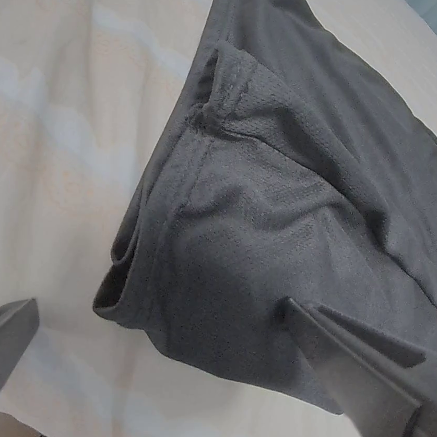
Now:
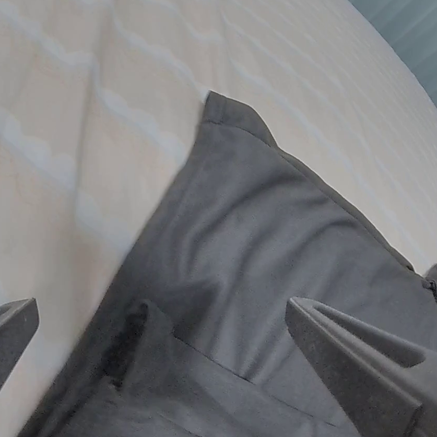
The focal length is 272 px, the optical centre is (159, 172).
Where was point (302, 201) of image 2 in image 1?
[323, 50]
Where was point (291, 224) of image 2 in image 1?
[316, 62]
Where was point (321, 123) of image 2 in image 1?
[331, 13]
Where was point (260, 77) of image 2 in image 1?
out of view
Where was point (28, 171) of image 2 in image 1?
out of view
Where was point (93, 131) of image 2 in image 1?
out of view
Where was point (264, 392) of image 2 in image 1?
[329, 218]
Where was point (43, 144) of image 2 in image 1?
out of view
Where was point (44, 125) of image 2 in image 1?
out of view
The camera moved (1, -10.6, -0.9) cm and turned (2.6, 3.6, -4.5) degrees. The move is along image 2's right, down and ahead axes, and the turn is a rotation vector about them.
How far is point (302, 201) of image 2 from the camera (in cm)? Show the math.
In image 1: (323, 50)
Lens distortion: too large to triangulate
Depth ≈ 21.4 cm
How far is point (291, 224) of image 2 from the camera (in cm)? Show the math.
In image 1: (316, 62)
Lens distortion: too large to triangulate
Depth ≈ 19.8 cm
